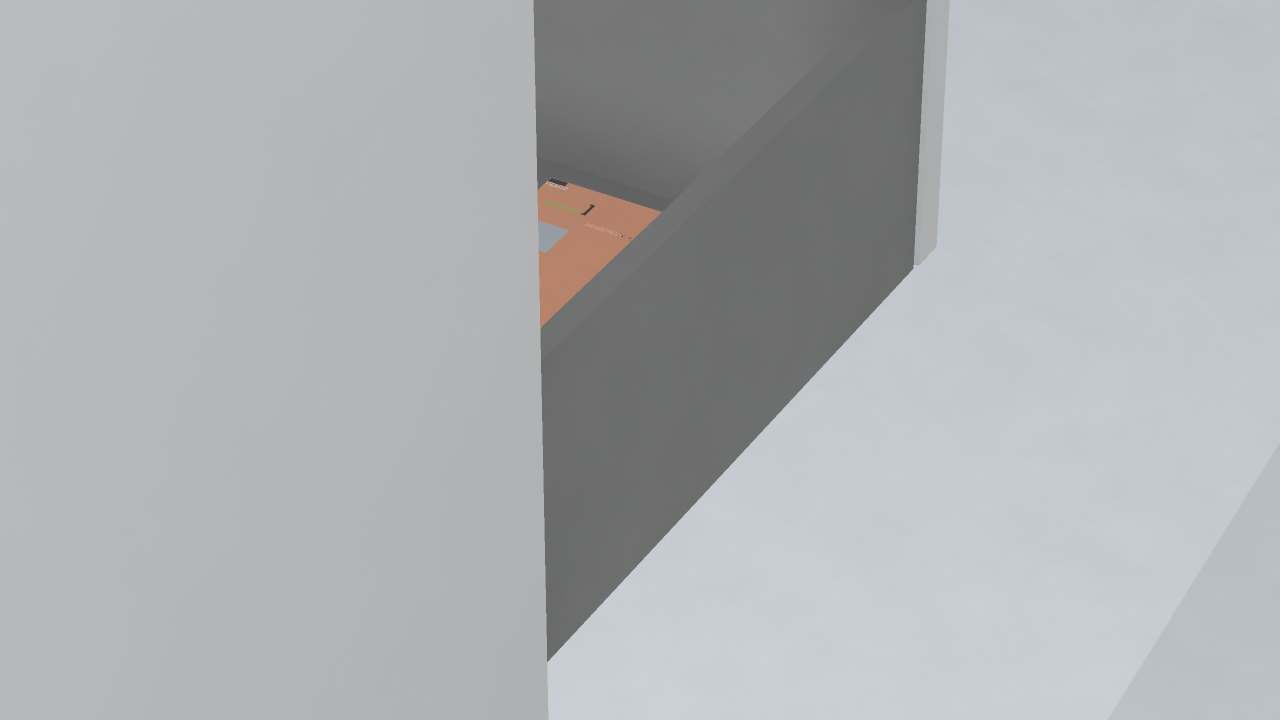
Looking at the surface at (873, 1) and the surface at (734, 469), the camera sits closer to the surface at (873, 1).
The surface at (1126, 643) lies at roughly 2.88 meters from the camera.
Measured from the camera, the surface at (1140, 568) is 2.96 meters away.
